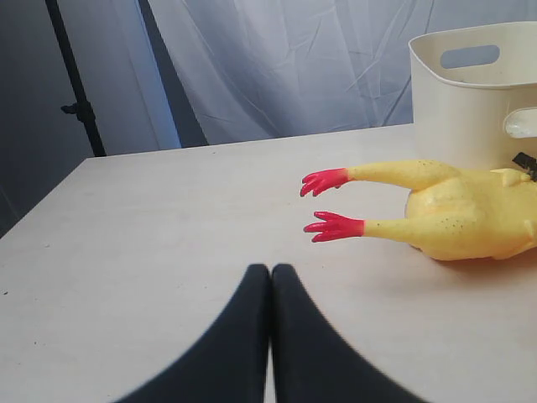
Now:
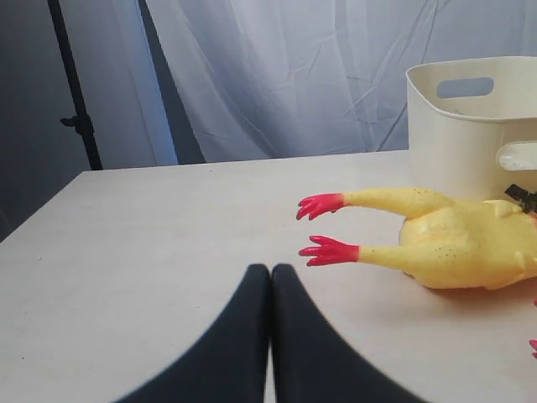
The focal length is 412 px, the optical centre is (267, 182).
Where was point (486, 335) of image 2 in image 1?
[495, 305]
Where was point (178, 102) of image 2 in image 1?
[178, 85]
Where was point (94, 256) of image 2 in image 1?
[100, 241]
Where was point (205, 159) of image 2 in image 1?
[207, 142]
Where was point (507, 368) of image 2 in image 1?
[516, 337]
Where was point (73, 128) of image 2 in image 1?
[74, 115]
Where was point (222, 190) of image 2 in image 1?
[226, 171]
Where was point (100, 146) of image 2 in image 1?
[102, 133]
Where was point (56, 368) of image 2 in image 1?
[67, 351]
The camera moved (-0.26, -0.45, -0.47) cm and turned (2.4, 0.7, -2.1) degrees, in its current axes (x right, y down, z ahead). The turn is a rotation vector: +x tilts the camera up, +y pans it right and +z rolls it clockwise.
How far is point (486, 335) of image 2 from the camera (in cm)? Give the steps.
In image 1: (495, 305)
Lens distortion: small
With the camera's turn undone = (495, 305) rotated by (-2.4, -0.7, 2.1) degrees = (487, 331)
Disparity in y = 331 - 335 = -4 px, too small to triangulate
Estimated depth ≈ 34.2 cm
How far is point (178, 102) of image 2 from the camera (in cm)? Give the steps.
In image 1: (178, 85)
Lens distortion: small
With the camera's turn undone = (178, 85) rotated by (-2.4, -0.7, 2.1) degrees = (177, 100)
Disparity in y = 100 - 102 = -2 px, too small to triangulate
Estimated depth ≈ 96.7 cm
